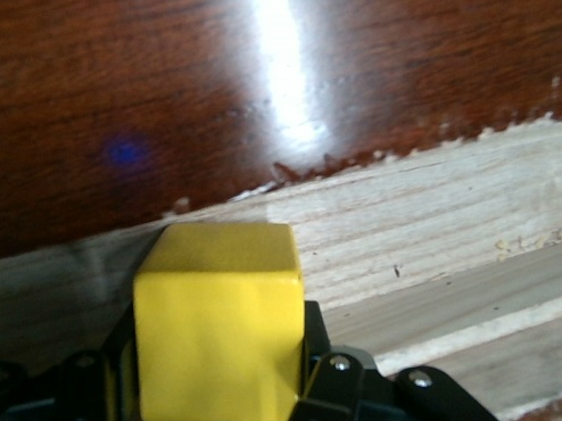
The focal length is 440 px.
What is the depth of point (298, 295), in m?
0.130
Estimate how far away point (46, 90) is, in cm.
8.1
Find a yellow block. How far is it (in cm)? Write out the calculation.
Location: (216, 288)
Edge pixels: (135, 323), (303, 323)
Apparent size = 303 - 135 = 168 px
Physical size: about 5.0 cm
Distance from the camera = focal length * physical size / apparent size = 440 * 5.0 / 168 = 13.1 cm
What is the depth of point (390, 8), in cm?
9.3
